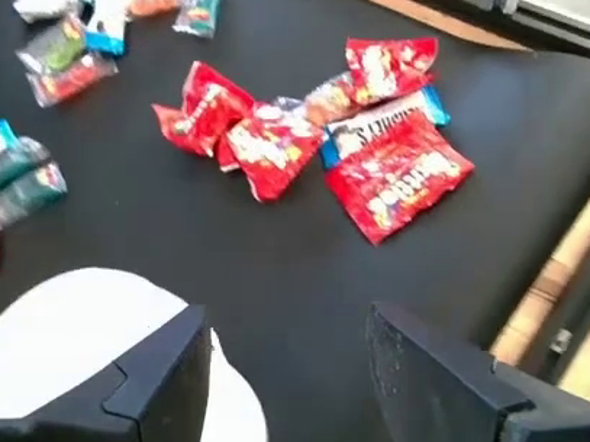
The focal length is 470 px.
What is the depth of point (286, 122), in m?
0.356
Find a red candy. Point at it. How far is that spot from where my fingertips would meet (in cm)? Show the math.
Where the fingertips would meet: pixel (296, 319), depth ≈ 10.9 cm
Red candy: pixel (392, 180), depth ≈ 32.0 cm
Ahead = object depth − fingertip depth = 32.0 − 10.9 = 21.1 cm
Right of the fingertips ≈ 8.6 cm
Down from the fingertips ≈ -5.9 cm
Total distance = √(ahead² + right² + down²) = √(21.1² + 8.6² + (-5.9)²) = 23.5 cm
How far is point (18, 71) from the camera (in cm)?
44.6
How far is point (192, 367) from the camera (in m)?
0.081
